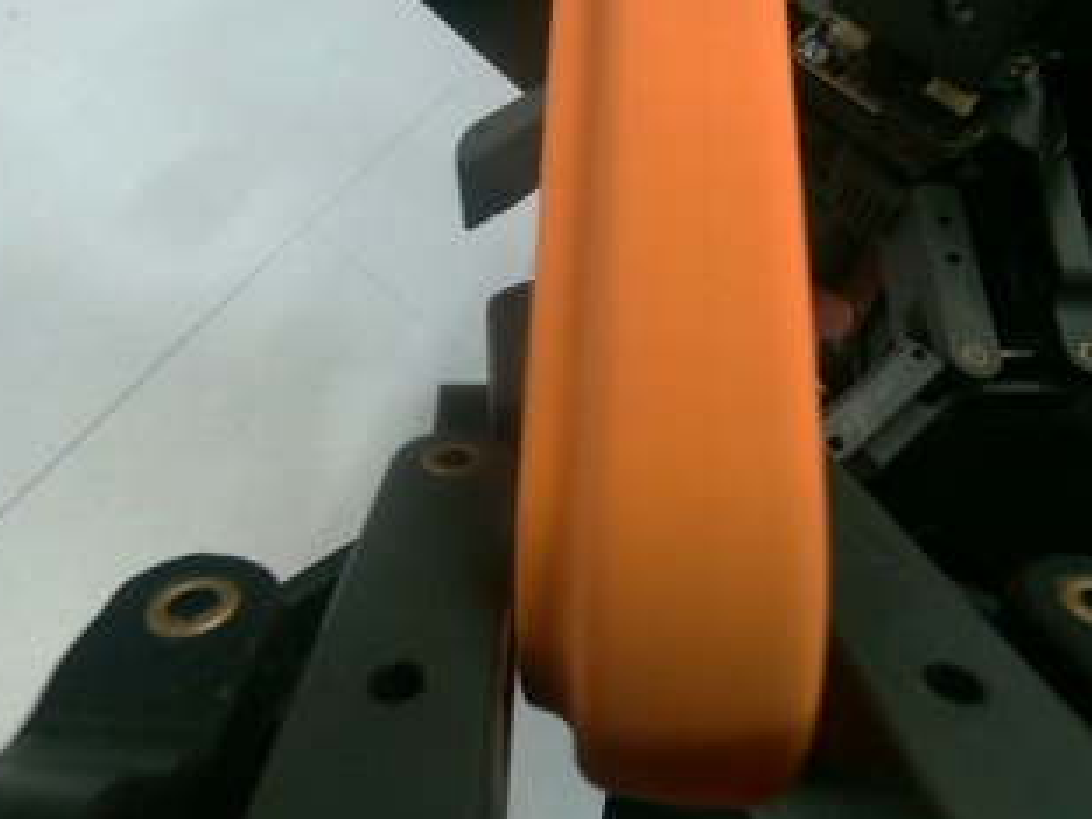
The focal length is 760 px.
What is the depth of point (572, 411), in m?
0.06
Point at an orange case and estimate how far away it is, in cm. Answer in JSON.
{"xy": [673, 575], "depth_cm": 5.4}
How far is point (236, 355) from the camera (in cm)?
25.6
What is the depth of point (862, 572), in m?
0.07
